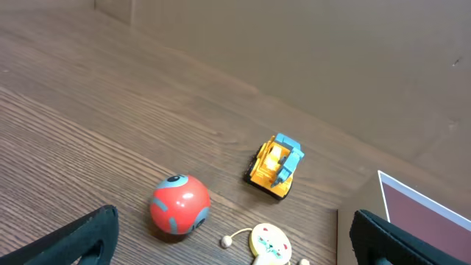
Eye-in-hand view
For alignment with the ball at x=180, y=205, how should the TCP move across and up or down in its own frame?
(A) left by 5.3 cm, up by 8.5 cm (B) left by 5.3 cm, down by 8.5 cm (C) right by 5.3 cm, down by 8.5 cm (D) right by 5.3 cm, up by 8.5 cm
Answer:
(B) left by 5.3 cm, down by 8.5 cm
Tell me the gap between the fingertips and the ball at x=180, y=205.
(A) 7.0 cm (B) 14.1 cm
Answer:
(B) 14.1 cm
